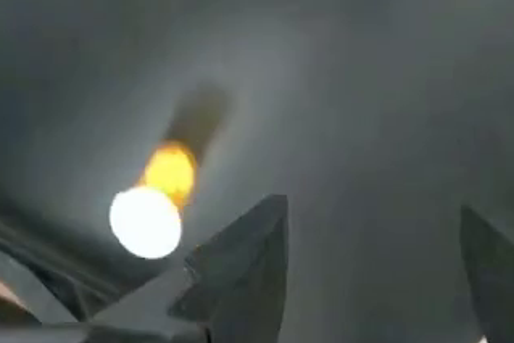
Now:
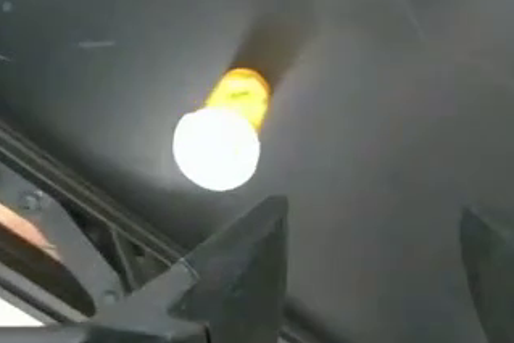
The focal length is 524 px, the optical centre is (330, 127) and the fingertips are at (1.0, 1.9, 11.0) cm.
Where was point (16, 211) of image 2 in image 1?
out of view
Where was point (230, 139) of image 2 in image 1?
[155, 216]
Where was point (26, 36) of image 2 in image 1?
out of view
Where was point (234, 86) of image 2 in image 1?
[163, 161]
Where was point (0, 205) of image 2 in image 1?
out of view
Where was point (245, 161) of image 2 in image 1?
[170, 236]
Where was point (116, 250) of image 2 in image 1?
[78, 300]
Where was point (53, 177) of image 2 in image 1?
[21, 246]
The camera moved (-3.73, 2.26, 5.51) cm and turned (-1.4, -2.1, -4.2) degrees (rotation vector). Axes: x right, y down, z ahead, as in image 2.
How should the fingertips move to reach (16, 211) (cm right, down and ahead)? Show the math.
Match in image 1: out of view, so can't triangulate
Depth by eye ≈ 23.9 cm
Right of the camera ≈ -14.5 cm
Down from the camera ≈ 3.9 cm
Offset = (right, down, depth) - fingertips = (-14.5, 3.9, 23.9) - (1.0, 1.9, 11.0) = (-15.5, 2.0, 12.9) cm
If I closed now, would that point be between the fingertips? no
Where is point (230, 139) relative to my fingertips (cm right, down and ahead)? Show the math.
Match in image 1: (155, 216)
Lens distortion: small
Corrected for the turn = (155, 216) rotated by (1.4, 2.1, 4.2) degrees = (171, 190)
Disparity in x = 171 - 230 = -59 px
Pixels from centre = 171 - 330 = -159 px
Depth = (focal length · move right - pixels from centre · move ahead) / disparity = (524 · (-3.73) - (-159) · 5.51) / (-59) = (-1954.52 - (-876.09)) / (-59) = -1078.43 / (-59) = 18.3 cm
Right of the camera = (x - centre x) · depth / focal length = (230 - 330) · 18.3 / 524 = -3.5 cm
Down from the camera = (y - centre y) · depth / focal length = (139 - 127) · 18.3 / 524 = 0.4 cm
Offset = (right, down, depth) - fingertips = (-3.5, 0.4, 18.3) - (1.0, 1.9, 11.0) = (-4.5, -1.5, 7.3) cm
If I closed now, would that point be between the fingertips? no
